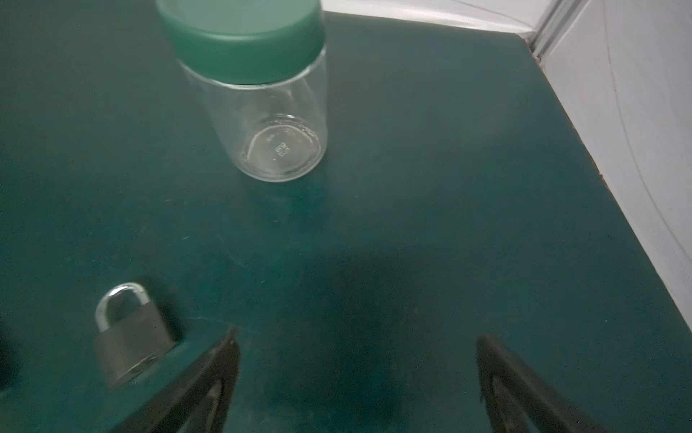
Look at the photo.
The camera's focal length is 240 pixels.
A string stretched from pixel (493, 391) to pixel (647, 222) would measure 11.3 in.
Pixel (250, 395) has a depth from the camera of 5.5 in.
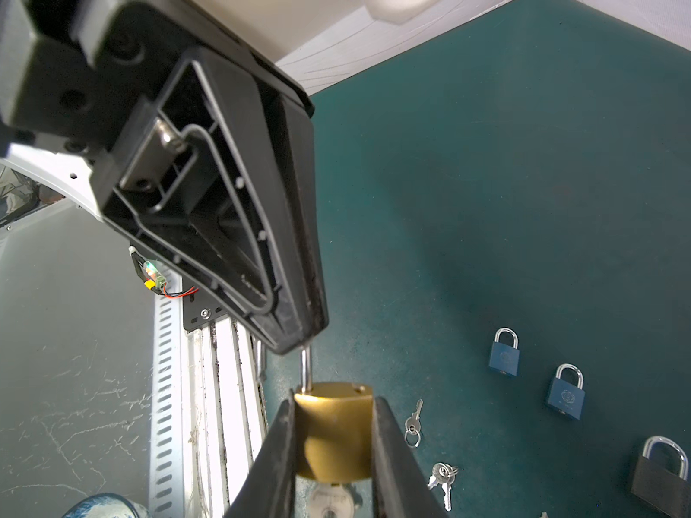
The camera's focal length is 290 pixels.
A string stretched from pixel (48, 132) to pixel (372, 421) would measure 4.7 in.
Pixel (48, 132) has a depth from the camera of 3.0 in.
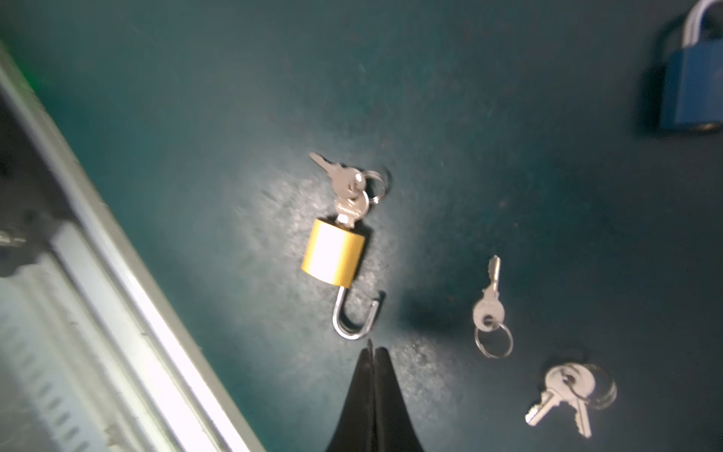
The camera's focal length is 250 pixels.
A string stretched from pixel (224, 97) to pixel (193, 410) would measure 6.7 in.
Pixel (193, 410) has a depth from the camera of 5.9 in.
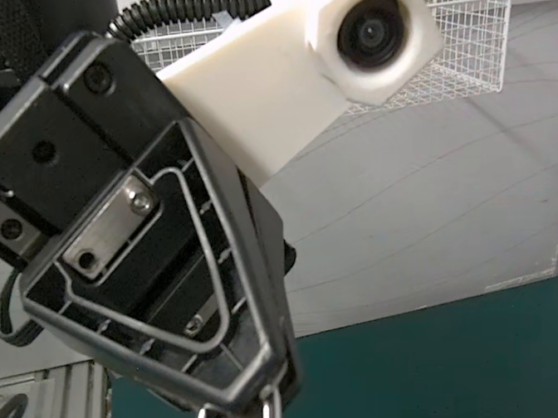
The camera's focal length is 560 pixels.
A string stretched from pixel (518, 80) to pixel (247, 313) would measure 29.4 in.
Pixel (241, 239) has a depth from the camera of 5.0 in.
